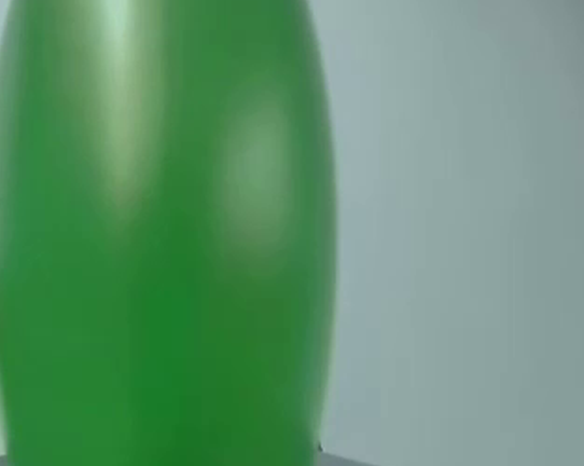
Could you estimate how far the point at (x=366, y=314) is from the camera? Round it. 0.42 m
the depth at the point at (x=366, y=424)? Round it. 0.41 m
If I'm looking through this camera, how far away is the point at (x=413, y=155)? Round it. 0.44 m
camera to the point at (x=342, y=384) distance pls
Round it. 0.41 m
